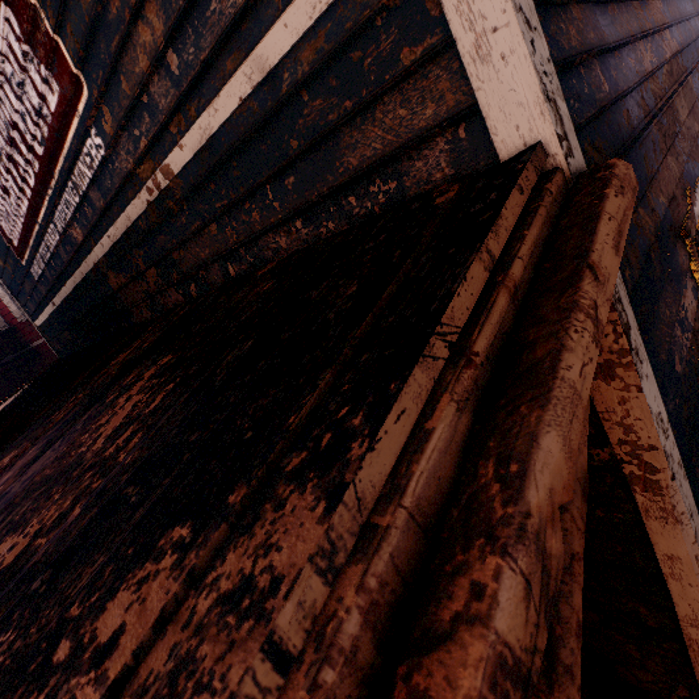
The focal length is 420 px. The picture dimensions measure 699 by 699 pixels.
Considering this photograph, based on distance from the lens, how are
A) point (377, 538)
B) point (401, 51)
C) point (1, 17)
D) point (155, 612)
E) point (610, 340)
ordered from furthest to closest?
point (1, 17) > point (610, 340) > point (401, 51) > point (155, 612) > point (377, 538)

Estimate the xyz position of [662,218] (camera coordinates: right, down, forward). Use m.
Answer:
(1.67, -0.70, 2.12)

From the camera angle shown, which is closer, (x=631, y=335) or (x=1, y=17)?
(x=631, y=335)

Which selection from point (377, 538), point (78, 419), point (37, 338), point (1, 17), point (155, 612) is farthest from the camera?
point (37, 338)

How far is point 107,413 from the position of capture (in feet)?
6.78

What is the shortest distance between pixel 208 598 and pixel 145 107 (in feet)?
8.84

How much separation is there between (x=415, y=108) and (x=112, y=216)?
3073 mm

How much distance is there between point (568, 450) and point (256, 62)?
188 centimetres

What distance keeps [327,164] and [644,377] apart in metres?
1.52

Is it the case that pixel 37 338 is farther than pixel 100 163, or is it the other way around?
pixel 37 338

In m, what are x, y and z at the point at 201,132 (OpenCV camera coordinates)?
(-0.78, -1.16, 2.19)

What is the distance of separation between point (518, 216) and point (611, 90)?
1222 mm

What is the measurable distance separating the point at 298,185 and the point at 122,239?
7.80 feet

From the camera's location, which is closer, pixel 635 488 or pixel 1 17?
pixel 635 488

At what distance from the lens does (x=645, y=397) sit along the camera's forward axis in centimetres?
148

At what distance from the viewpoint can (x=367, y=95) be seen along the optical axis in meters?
1.50

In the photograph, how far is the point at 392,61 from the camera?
1371 mm

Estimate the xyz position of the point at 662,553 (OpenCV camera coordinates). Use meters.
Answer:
(1.35, 0.87, 1.81)

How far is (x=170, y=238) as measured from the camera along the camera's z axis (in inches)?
122

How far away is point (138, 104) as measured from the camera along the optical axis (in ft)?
8.07

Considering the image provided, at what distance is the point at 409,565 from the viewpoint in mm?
660

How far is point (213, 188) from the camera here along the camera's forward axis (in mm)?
2430

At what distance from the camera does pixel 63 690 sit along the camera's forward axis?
72 cm
